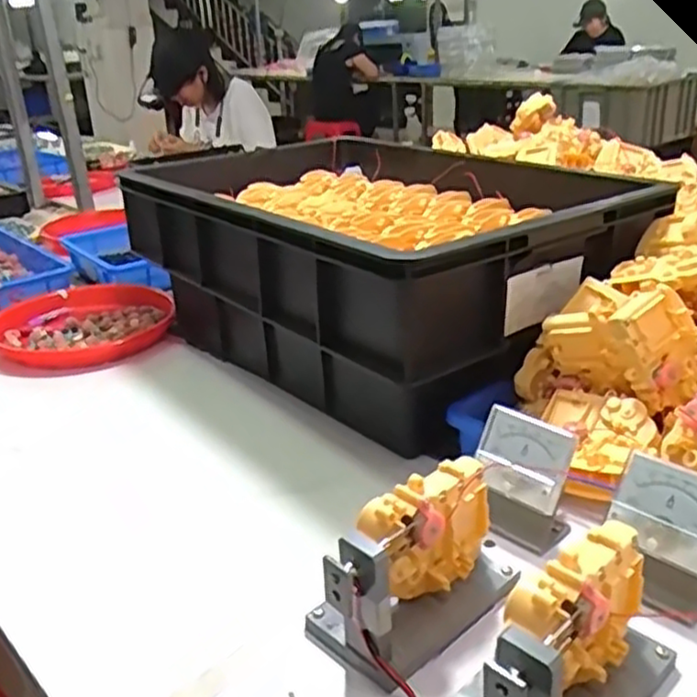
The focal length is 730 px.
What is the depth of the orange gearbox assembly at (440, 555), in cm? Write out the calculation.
Edge pixels: (358, 530), (483, 464)
Physical size ≈ 8.2 cm
Size in the image = sqrt((483 - 358)^2 + (530 - 464)^2) = 141 px
Distance = focal length * physical size / size in the image = 730 * 8.2 / 141 = 42.5 cm
